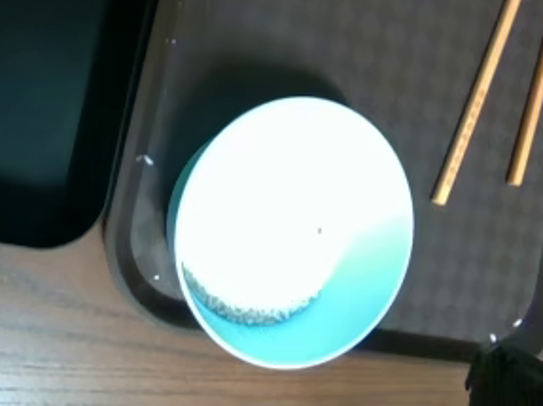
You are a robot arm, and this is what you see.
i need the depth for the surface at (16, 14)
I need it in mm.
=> ~249mm.
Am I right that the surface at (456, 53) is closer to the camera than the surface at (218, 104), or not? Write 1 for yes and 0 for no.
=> 0
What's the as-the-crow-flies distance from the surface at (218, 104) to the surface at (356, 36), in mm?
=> ~90mm.
